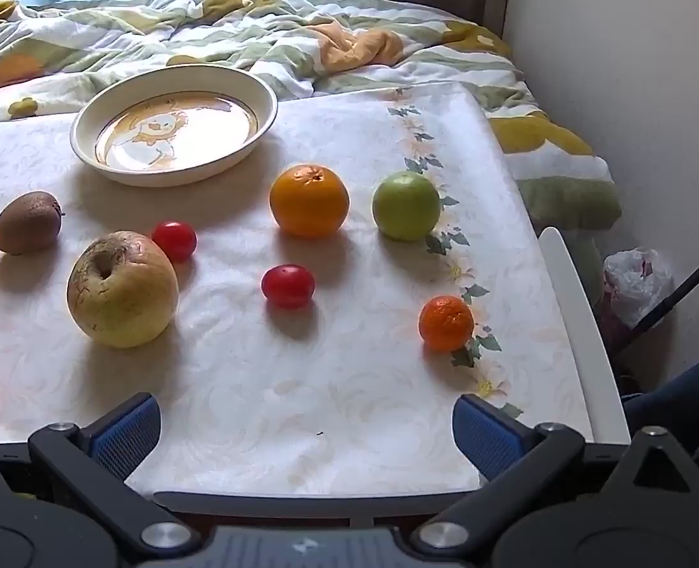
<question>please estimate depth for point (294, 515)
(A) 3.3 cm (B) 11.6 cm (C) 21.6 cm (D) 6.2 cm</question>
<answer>(C) 21.6 cm</answer>
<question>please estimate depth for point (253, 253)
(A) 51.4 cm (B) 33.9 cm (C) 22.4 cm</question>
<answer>(B) 33.9 cm</answer>
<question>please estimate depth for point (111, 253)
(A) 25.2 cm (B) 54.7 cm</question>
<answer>(A) 25.2 cm</answer>
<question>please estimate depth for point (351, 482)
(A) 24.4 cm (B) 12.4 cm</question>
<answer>(A) 24.4 cm</answer>
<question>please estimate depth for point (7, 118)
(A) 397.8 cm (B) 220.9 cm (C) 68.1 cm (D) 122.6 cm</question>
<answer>(C) 68.1 cm</answer>
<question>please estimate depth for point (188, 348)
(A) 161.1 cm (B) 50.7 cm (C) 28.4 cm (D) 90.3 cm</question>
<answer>(C) 28.4 cm</answer>
